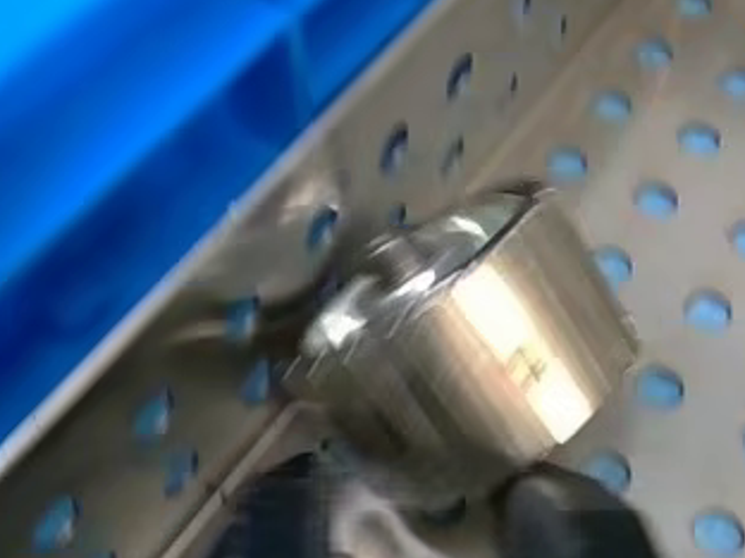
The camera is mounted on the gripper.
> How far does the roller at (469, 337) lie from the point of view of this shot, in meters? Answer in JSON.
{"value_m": 0.094}
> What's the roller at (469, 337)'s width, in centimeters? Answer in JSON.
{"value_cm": 3.2}
